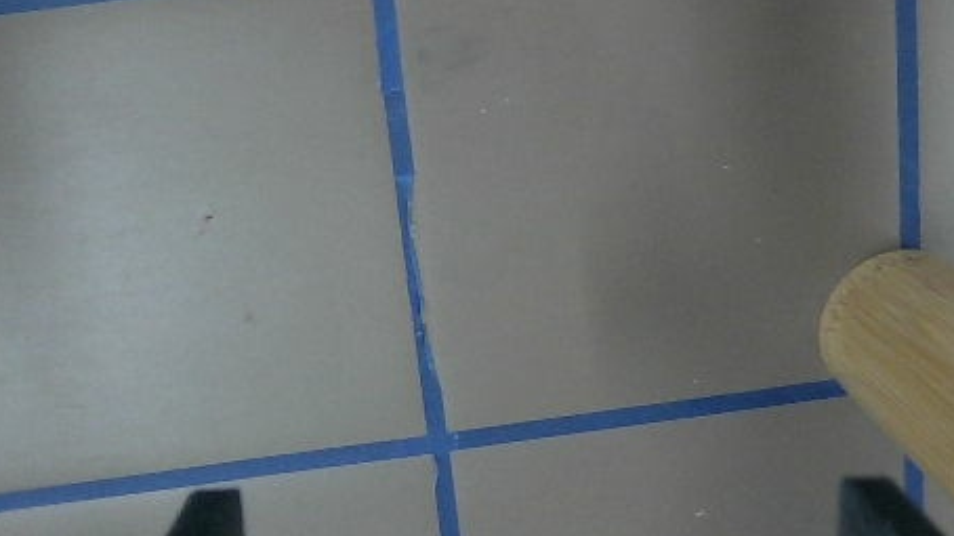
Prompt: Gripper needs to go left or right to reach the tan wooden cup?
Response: right

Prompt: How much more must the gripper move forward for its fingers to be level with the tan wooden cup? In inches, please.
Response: 9.2

